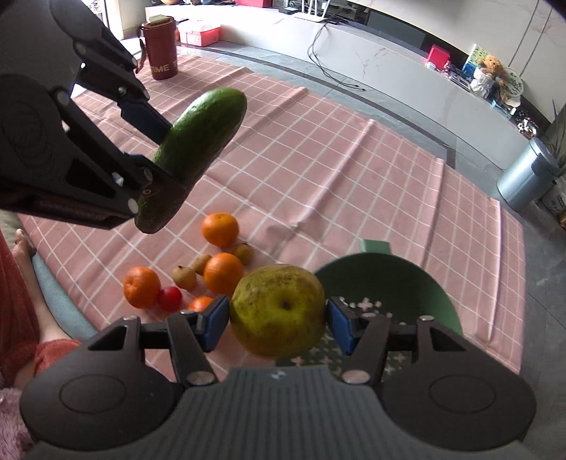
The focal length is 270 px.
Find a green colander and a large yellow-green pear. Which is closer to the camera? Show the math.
Green colander: pixel (420, 283), depth ≈ 25.4 cm
Large yellow-green pear: pixel (278, 310), depth ≈ 12.4 cm
Comparison: 12.4 < 25.4
Answer: large yellow-green pear
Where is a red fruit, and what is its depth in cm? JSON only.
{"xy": [168, 298], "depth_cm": 26.7}
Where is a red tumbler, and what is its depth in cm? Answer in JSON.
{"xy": [161, 53], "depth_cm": 47.3}
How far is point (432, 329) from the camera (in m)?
0.080
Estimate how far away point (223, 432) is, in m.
0.039
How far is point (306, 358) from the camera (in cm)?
26.7
